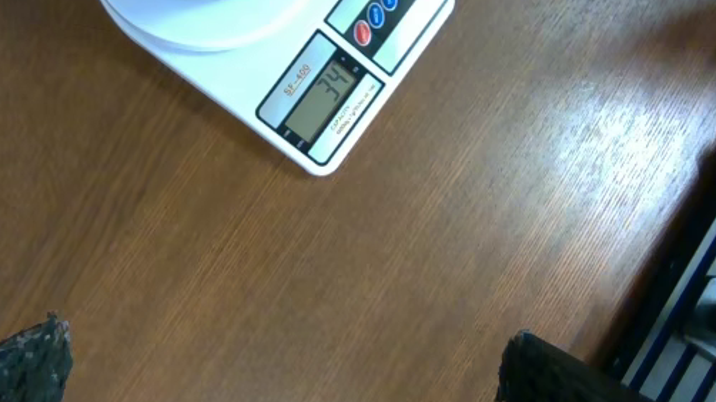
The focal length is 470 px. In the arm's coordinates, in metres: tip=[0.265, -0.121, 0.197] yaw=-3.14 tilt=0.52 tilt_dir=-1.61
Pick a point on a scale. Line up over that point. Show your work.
Scale: at (300, 47)
Where the gripper would land: (284, 261)
Gap right in the picture ≈ 0.009 m
Gap up in the picture ≈ 0.134 m
Picture right, in the arm's axes = (cos(yaw), sin(yaw)) = (cos(-3.14), sin(-3.14)) = (-1.000, -0.002)
Picture up, in the arm's axes = (-sin(yaw), cos(yaw)) = (0.002, -1.000)
Move = gap right × picture right + gap up × picture up = 0.009 × (-1.000, -0.002) + 0.134 × (0.002, -1.000) = (-0.009, -0.134) m
New position = tip + move = (0.265, -0.121) + (-0.009, -0.134) = (0.256, -0.255) m
Length of the move = √((-0.009)² + (-0.134)²) = 0.134 m
Lined up to begin with (within 0.02 m)? 0.134 ≥ 0.02, so no
